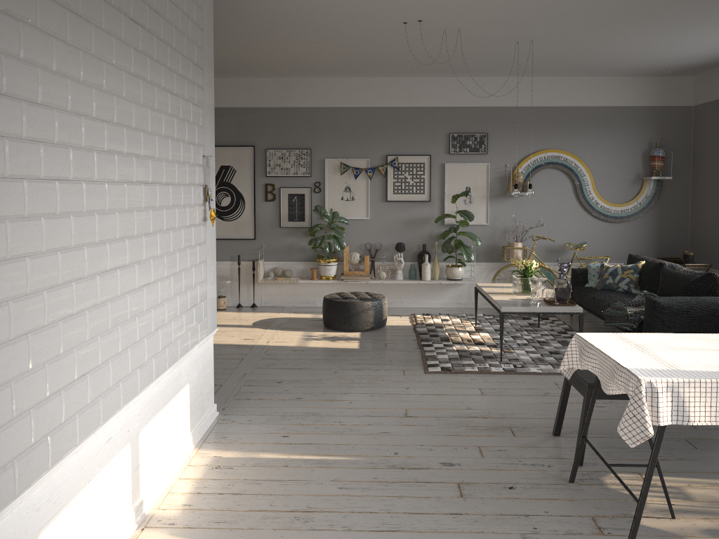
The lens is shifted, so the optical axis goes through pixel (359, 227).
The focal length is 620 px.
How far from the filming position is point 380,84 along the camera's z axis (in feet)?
26.4

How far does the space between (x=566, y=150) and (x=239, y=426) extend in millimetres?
5760

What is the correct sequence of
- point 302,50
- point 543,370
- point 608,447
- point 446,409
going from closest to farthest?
point 608,447
point 446,409
point 543,370
point 302,50

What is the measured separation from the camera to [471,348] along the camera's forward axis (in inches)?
233

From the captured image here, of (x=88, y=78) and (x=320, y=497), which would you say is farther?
(x=320, y=497)

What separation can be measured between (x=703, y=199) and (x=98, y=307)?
7508 mm

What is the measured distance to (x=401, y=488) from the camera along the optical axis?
10.4 feet

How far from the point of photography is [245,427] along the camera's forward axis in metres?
4.00

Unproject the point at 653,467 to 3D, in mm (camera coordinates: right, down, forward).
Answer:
(1186, 972, 2507)

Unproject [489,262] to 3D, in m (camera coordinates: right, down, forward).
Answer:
(1.71, 0.46, 8.15)

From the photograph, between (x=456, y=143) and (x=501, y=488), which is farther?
(x=456, y=143)

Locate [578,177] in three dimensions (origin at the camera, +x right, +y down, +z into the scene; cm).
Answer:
(283, -63, 801)

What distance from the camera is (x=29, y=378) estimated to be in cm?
193

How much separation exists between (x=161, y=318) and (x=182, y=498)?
895mm

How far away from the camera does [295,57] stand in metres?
6.87

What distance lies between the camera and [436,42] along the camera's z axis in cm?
616

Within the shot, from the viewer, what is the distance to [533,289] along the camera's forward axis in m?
5.65

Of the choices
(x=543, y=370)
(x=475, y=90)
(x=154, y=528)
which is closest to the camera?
(x=154, y=528)

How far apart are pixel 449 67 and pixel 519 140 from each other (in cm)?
142

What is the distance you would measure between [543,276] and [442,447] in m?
4.68

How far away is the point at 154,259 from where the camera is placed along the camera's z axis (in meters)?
3.02

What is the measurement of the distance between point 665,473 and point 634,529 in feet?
3.28

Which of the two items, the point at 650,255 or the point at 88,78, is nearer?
the point at 88,78
